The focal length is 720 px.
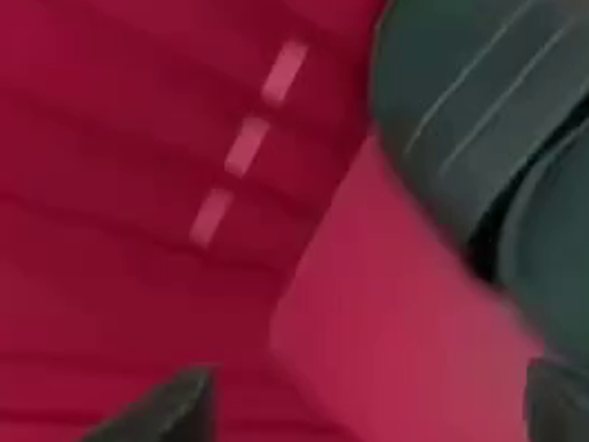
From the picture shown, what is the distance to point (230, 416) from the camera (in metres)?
0.248

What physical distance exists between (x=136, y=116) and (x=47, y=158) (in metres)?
0.034

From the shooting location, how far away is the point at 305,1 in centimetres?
27.4

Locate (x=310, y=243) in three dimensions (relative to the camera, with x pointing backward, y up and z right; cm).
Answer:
(-32.8, -1.1, 0.7)

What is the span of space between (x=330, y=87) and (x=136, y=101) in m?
0.085

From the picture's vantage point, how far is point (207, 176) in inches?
11.05

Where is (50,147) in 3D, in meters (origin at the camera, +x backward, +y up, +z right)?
(-0.237, 0.024, -0.080)

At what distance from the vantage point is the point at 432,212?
0.240 meters

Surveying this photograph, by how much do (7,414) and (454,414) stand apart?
0.156 meters

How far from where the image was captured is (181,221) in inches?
11.11

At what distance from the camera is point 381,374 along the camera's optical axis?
11.33 inches

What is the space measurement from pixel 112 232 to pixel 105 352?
0.046 metres

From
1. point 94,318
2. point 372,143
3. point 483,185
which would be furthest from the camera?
point 372,143

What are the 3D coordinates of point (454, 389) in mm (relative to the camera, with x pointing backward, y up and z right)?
(-265, -63, 60)

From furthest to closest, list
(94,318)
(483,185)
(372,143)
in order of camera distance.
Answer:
(372,143) > (94,318) > (483,185)

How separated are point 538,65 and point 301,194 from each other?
0.131 meters

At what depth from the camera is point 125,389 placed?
229 mm

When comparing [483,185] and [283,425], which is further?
[283,425]

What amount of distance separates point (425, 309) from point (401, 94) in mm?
84

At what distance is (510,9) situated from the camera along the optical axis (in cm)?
22.6

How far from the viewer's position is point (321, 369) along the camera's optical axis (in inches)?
12.11

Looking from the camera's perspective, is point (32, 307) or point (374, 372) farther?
point (374, 372)

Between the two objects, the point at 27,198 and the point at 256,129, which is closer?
the point at 27,198
